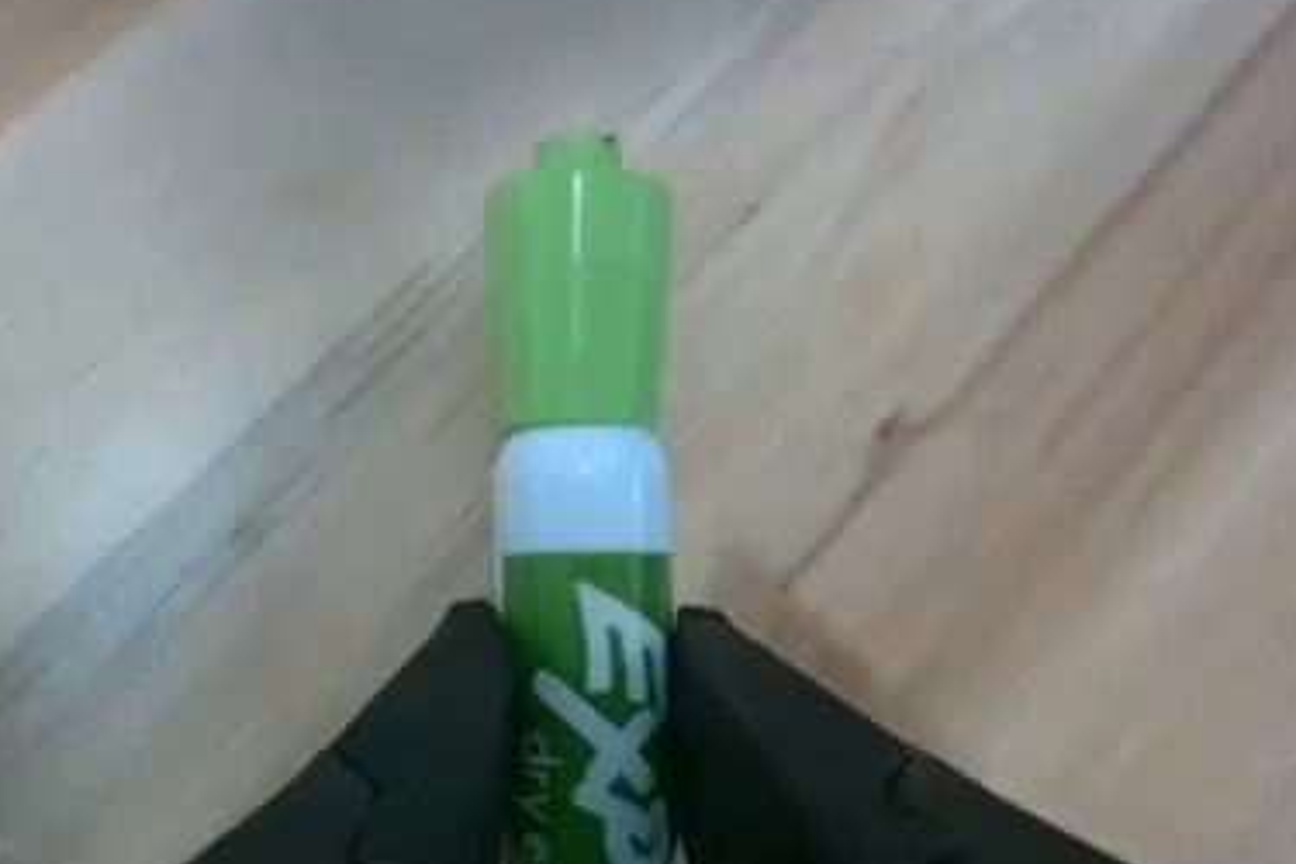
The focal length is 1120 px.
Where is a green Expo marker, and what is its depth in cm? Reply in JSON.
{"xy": [582, 530], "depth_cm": 9.9}
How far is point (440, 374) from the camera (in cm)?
12.8
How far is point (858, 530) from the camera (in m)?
0.132
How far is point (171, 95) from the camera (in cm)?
12.9
